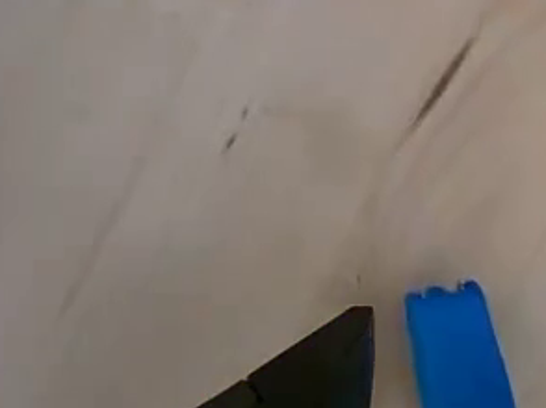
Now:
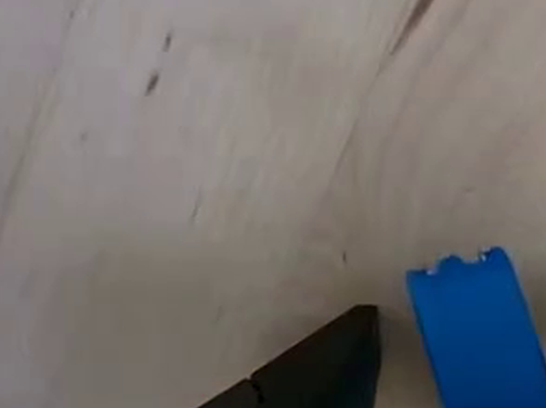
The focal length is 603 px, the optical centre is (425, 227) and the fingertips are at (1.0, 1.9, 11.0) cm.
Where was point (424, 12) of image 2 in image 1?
[431, 108]
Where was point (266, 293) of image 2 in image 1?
[303, 304]
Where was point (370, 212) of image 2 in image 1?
[380, 248]
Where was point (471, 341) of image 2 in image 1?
[445, 342]
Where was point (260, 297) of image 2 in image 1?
[298, 306]
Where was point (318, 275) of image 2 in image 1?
[340, 292]
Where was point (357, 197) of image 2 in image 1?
[371, 236]
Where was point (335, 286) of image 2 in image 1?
[351, 299]
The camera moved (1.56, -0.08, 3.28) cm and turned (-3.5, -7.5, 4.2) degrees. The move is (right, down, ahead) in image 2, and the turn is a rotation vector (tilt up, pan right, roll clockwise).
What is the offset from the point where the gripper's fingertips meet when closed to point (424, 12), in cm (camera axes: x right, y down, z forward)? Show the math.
Match in image 1: (431, 108)
Lens distortion: small
Without the rotation = (431, 108) rotated by (3.5, 7.5, -4.2) degrees = (501, 65)
Shift in x = 501 − 424 = 77 px
Pixels from centre = 501 − 425 = 76 px
Depth = (focal length × move right − pixels from centre × move ahead) ÷ shift = (603 × 1.56 − 76 × 3.28) ÷ 77 = (940.68 − 249.28) ÷ 77 = 691.4 ÷ 77 = 9.0 cm
Right of the camera = (x − centre x) × depth ÷ focal length = (424 − 425) × 9.0 ÷ 603 = 0.0 cm
Down from the camera = (y − centre y) × depth ÷ focal length = (12 − 227) × 9.0 ÷ 603 = -3.2 cm
Offset = (right, down, depth) − fingertips = (0.0, -3.2, 9.0) − (1.0, 1.9, 11.0) = (-1.0, -5.1, -2.0) cm
Would closing now pinch that exact spot? no
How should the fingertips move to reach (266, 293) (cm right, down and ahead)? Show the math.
Match in image 1: (303, 304)
Lens distortion: small
Without the rotation = (303, 304) rotated by (3.5, 7.5, -4.2) degrees = (388, 271)
Shift in x = 388 − 266 = 122 px
Pixels from centre = 388 − 425 = -37 px
Depth = (focal length × move right − pixels from centre × move ahead) ÷ shift = (603 × 1.56 − (-37) × 3.28) ÷ 122 = (940.68 − (-121.36)) ÷ 122 = 1062.04 ÷ 122 = 8.7 cm
Right of the camera = (x − centre x) × depth ÷ focal length = (266 − 425) × 8.7 ÷ 603 = -2.3 cm
Down from the camera = (y − centre y) × depth ÷ focal length = (293 − 227) × 8.7 ÷ 603 = 1.0 cm
Offset = (right, down, depth) − fingertips = (-2.3, 1.0, 8.7) − (1.0, 1.9, 11.0) = (-3.3, -0.9, -2.3) cm
Would closing now pinch that exact spot? maybe
